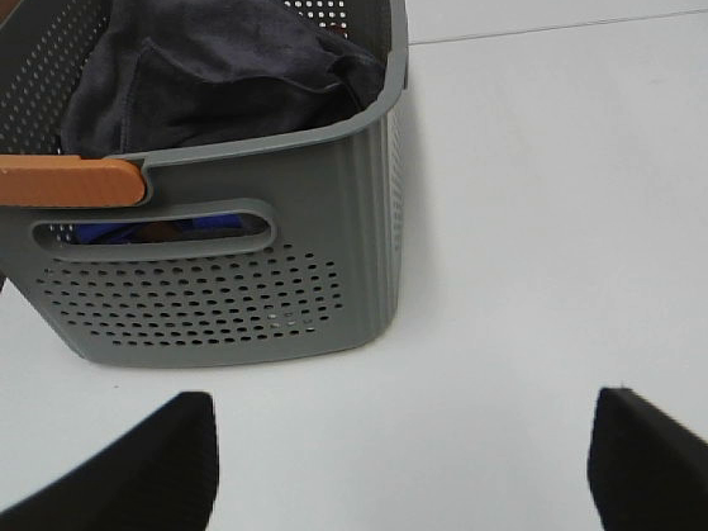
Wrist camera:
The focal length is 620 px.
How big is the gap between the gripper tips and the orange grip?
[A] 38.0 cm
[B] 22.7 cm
[B] 22.7 cm
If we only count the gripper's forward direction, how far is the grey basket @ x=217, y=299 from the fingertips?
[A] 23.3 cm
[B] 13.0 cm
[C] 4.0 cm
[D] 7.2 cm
[A] 23.3 cm
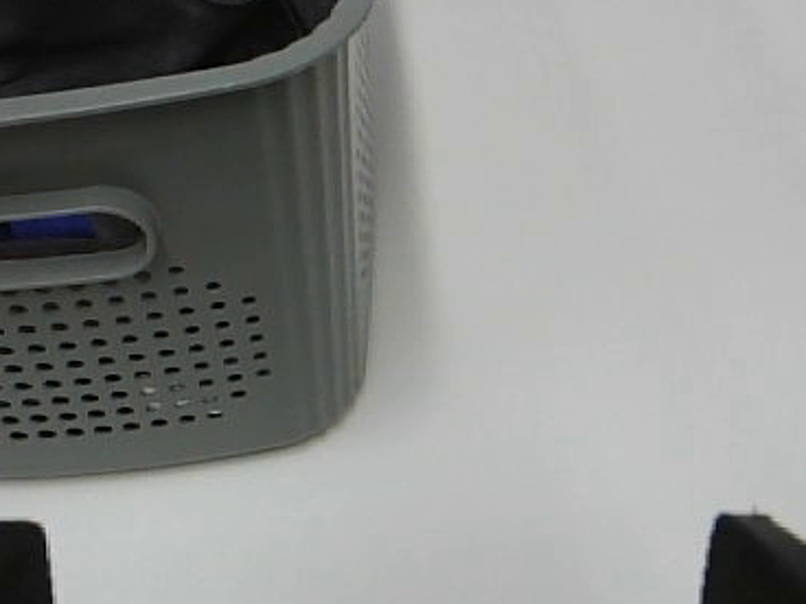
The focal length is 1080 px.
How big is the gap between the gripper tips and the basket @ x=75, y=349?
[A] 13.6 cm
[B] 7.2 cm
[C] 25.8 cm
[C] 25.8 cm
